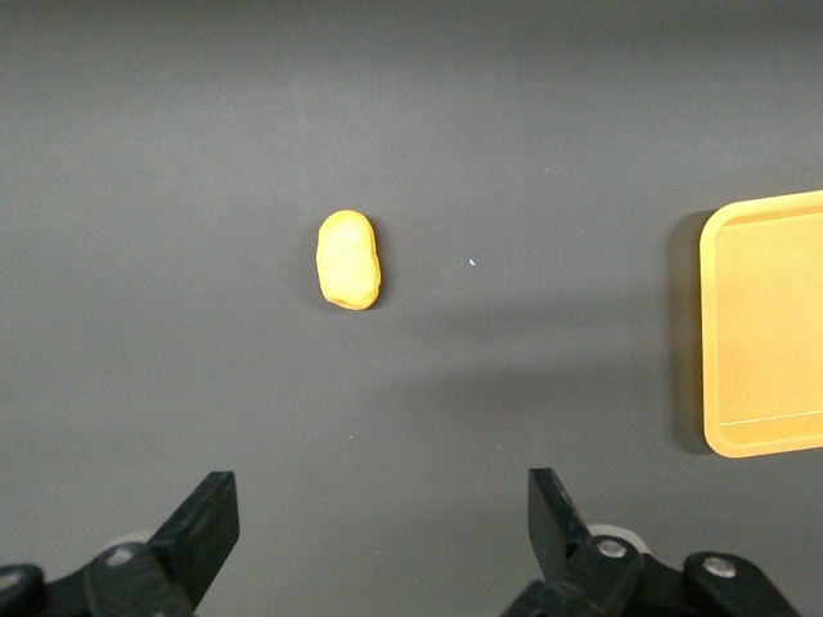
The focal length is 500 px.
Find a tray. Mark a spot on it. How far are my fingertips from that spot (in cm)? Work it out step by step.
Where the fingertips would meet: pixel (384, 502), depth: about 16.4 cm
Tray: pixel (709, 336), depth: about 48.7 cm
Ahead = object depth - fingertip depth = 48.7 - 16.4 = 32.3 cm
Right of the fingertips: about 29.9 cm
Down from the fingertips: about -4.0 cm
Total distance = sqrt(ahead^2 + right^2 + down^2) = sqrt(32.3^2 + 29.9^2 + (-4.0)^2) = 44.2 cm
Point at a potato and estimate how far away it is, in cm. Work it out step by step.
Pixel: (346, 259)
Opposite edges: (340, 211), (355, 310)
Size in the image = sqrt((355 - 340)^2 + (310 - 211)^2) = 100 px
True size: about 9.3 cm
Distance = focal length * true size / size in the image = 500 * 9.3 / 100 = 46.5 cm
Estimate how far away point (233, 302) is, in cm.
50.2
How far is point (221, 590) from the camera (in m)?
0.567
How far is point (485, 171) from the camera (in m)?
0.480
